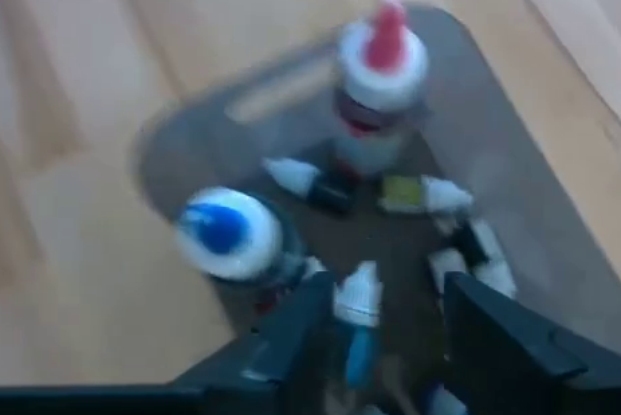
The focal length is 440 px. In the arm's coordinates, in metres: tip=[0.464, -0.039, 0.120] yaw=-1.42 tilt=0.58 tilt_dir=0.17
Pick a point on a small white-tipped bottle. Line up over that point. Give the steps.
Small white-tipped bottle: pixel (358, 297)
Going straight down, the gripper lands at: (380, 309)
Offset right in the picture: about -0.011 m
Offset up in the picture: about 0.005 m
Picture right, in the arm's axes = (cos(yaw), sin(yaw)) = (cos(-1.42), sin(-1.42)) = (0.150, -0.989)
Picture up, in the arm's axes = (-sin(yaw), cos(yaw)) = (0.989, 0.150)
Move = offset right * picture right + offset up * picture up = -0.011 * (0.150, -0.989) + 0.005 * (0.989, 0.150) = (0.003, 0.012) m
Target = tip + move = (0.464, -0.039) + (0.003, 0.012) = (0.467, -0.027) m
Distance to move = sqrt(0.003^2 + 0.012^2) = 0.012 m
Lined up before the move (within 0.02 m)? 0.012 < 0.02, so yes
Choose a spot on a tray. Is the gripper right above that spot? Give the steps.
Tray: pixel (539, 237)
Going straight down, the gripper lands at: (380, 309)
Offset right in the picture: about 0.090 m
Offset up in the picture: about 0.039 m
Picture right, in the arm's axes = (cos(yaw), sin(yaw)) = (cos(-1.42), sin(-1.42)) = (0.150, -0.989)
Picture up, in the arm's axes = (-sin(yaw), cos(yaw)) = (0.989, 0.150)
Move = offset right * picture right + offset up * picture up = 0.090 * (0.150, -0.989) + 0.039 * (0.989, 0.150) = (0.052, -0.083) m
Target = tip + move = (0.464, -0.039) + (0.052, -0.083) = (0.516, -0.122) m
Distance to move = sqrt(0.052^2 + (-0.083)^2) = 0.098 m
Lined up (within 0.02 m)? 0.098 >= 0.02, so no
